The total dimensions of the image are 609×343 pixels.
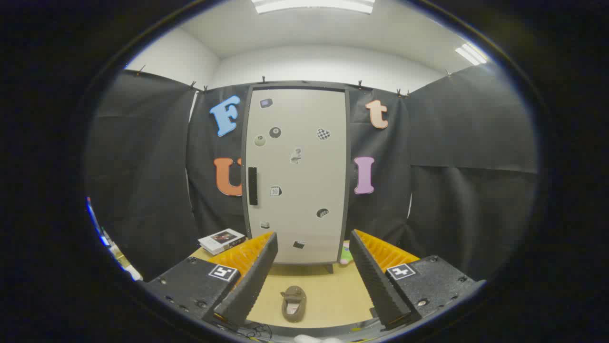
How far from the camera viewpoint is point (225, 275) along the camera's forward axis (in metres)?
0.057

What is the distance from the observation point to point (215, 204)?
92.9cm

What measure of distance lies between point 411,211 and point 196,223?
1737mm

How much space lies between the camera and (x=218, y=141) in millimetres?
944

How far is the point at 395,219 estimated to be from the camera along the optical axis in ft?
3.391

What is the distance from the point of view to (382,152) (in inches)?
40.41

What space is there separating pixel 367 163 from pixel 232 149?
94.4 cm

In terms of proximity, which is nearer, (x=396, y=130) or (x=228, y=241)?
(x=228, y=241)

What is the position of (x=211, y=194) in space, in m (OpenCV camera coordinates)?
(-0.697, 0.173, 0.927)

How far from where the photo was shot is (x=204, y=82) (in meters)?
0.918

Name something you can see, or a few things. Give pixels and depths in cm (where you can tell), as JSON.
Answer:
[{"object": "white box", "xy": [221, 240], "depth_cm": 47.1}, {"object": "tan floor mat", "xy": [328, 290]}, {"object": "dark bar handle", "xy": [252, 186]}, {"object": "shoe cabinet", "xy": [297, 174]}, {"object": "soft brown slipper", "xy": [293, 303]}]

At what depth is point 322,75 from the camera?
1013mm

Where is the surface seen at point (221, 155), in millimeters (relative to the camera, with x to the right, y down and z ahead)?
(-609, -147, 943)

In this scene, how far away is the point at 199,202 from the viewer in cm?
92.4

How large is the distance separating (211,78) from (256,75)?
49.7cm

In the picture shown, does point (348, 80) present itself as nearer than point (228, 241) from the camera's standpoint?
No

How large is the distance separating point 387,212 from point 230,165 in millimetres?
1210
